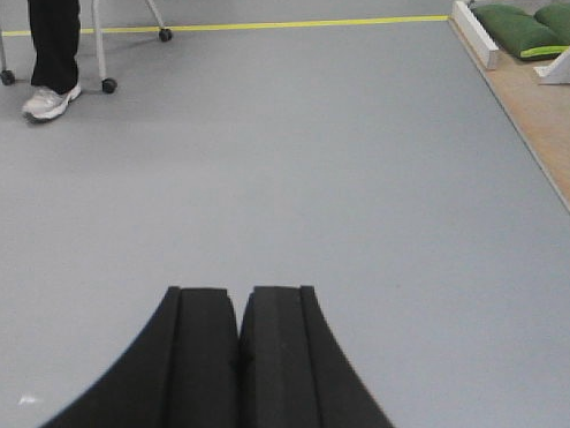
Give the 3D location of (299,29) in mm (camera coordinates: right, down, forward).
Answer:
(69, -837, 2566)

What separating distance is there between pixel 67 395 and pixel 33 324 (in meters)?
0.221

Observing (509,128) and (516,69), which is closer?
(509,128)

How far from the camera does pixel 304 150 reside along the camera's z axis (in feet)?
5.880

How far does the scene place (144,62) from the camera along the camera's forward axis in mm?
2345

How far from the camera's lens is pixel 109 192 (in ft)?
5.410

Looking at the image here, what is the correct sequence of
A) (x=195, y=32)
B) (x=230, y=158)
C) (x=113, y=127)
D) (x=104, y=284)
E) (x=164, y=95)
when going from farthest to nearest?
1. (x=195, y=32)
2. (x=164, y=95)
3. (x=113, y=127)
4. (x=230, y=158)
5. (x=104, y=284)

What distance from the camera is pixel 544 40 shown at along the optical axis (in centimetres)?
217.1

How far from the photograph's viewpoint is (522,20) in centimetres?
228.5

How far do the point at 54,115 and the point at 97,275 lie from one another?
0.862 metres

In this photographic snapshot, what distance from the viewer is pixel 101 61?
2.087 m

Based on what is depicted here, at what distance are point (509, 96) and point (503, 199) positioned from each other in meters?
0.571

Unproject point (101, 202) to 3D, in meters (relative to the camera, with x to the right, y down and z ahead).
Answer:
(-0.527, -0.033, 1.615)

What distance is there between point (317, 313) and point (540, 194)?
5.286ft

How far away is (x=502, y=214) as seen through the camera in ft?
5.030

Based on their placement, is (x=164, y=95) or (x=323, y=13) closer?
(x=164, y=95)

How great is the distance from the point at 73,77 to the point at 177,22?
821 mm

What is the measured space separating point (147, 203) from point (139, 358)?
1.545 metres

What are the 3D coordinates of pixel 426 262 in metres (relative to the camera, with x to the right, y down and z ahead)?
(0.335, 0.114, 1.404)

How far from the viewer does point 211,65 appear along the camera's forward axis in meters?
2.309

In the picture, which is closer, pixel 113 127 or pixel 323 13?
pixel 113 127

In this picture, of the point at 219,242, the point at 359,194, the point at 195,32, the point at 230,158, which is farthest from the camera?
the point at 195,32

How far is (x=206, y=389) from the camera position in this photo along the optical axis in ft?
0.330
